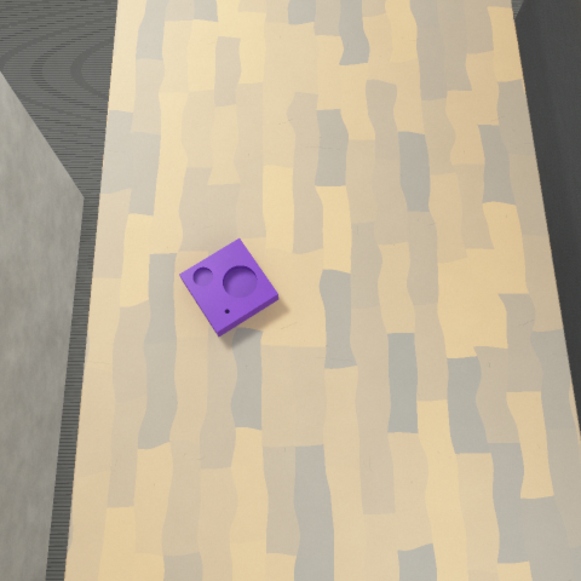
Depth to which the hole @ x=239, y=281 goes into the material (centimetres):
1
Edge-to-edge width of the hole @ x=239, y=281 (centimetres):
5
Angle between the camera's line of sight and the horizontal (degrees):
71
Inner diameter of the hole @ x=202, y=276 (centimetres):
3
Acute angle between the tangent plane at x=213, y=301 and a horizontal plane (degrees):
0
